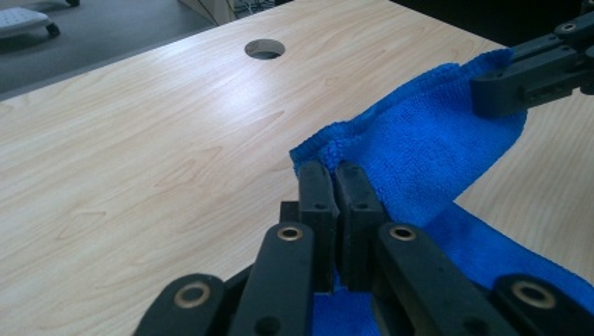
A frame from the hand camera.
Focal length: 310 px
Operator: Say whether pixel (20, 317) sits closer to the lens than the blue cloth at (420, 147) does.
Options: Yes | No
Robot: No
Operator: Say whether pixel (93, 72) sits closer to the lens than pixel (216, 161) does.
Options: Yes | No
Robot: No
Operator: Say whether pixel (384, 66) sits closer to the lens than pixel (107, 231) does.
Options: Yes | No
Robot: No
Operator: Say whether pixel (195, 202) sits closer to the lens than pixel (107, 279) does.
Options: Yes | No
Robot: No
